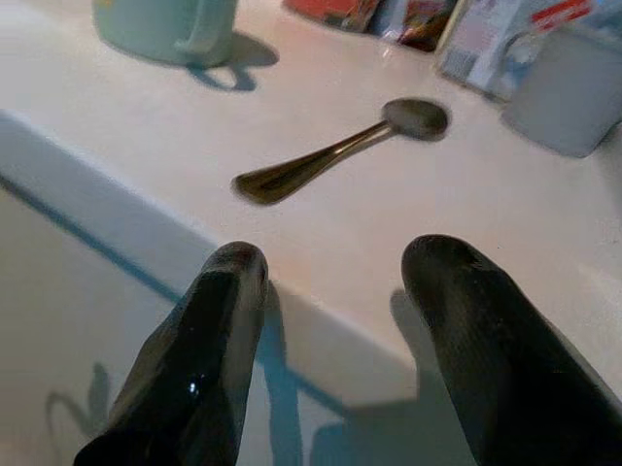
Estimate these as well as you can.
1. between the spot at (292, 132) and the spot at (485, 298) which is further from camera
spot at (292, 132)
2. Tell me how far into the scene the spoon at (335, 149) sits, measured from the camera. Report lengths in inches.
7.8
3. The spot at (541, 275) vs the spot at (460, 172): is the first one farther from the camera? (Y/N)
N
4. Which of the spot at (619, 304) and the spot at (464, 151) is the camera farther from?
spot at (464, 151)
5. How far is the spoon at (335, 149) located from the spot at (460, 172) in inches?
3.3
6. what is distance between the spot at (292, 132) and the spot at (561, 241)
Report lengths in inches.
5.9
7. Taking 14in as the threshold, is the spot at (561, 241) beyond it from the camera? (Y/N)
N
